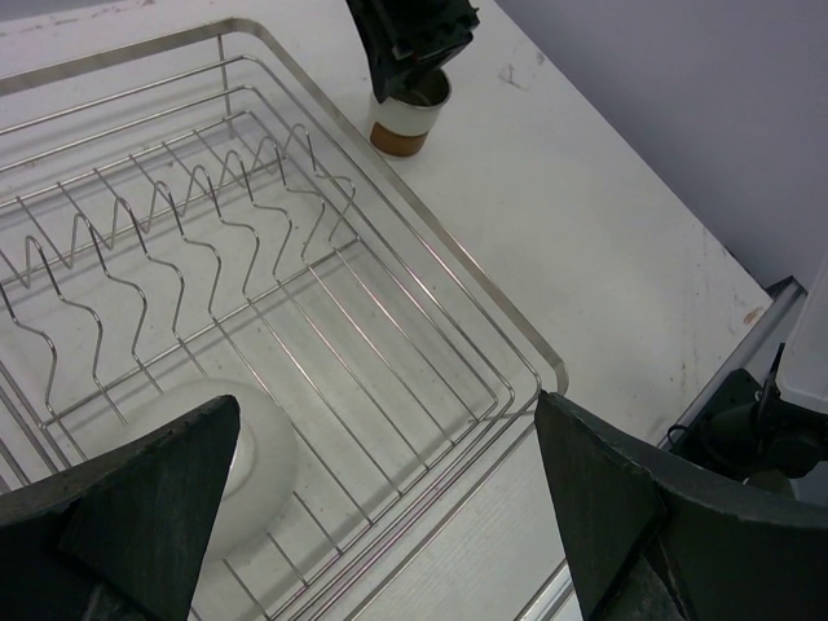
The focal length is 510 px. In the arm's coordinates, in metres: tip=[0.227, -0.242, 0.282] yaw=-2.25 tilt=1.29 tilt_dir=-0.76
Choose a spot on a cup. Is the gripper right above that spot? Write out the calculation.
Cup: pixel (404, 119)
Spot straight below the gripper: (310, 492)
Offset right in the image ≈ 0.054 m
Offset up in the image ≈ 0.336 m
Image right, in the arm's axes = (cos(yaw), sin(yaw)) = (cos(-2.25), sin(-2.25)) = (-0.628, -0.778)
Image up, in the arm's axes = (-sin(yaw), cos(yaw)) = (0.778, -0.628)
Move = offset right × image right + offset up × image up = 0.054 × (-0.628, -0.778) + 0.336 × (0.778, -0.628) = (0.227, -0.253) m
Goal = tip + move = (0.227, -0.242) + (0.227, -0.253) = (0.454, -0.495) m
Length of the move = √(0.227² + (-0.253)²) = 0.340 m
Lined up (within 0.02 m)? 0.340 ≥ 0.02, so no
